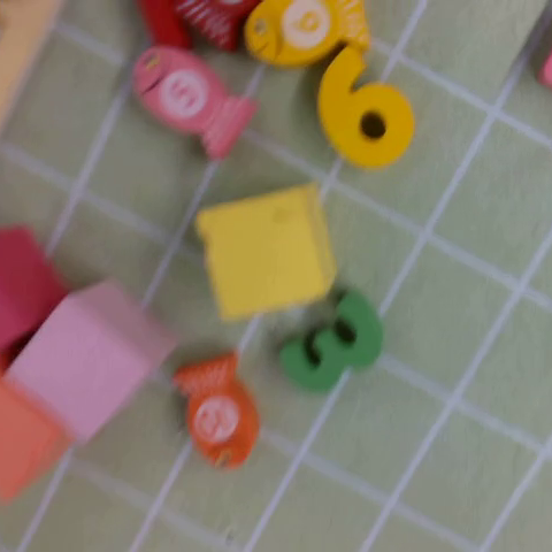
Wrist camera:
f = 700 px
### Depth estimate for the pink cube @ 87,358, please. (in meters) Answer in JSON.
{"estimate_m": 0.227}

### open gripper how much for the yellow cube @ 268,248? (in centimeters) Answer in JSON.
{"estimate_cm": 4.3}

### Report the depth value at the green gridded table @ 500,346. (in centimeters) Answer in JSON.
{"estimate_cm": 25.3}

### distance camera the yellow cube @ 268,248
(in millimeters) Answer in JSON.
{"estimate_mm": 218}

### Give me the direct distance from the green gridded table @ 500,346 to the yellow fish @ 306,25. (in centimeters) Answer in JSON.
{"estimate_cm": 12.9}

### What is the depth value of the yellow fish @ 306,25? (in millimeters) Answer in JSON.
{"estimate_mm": 229}

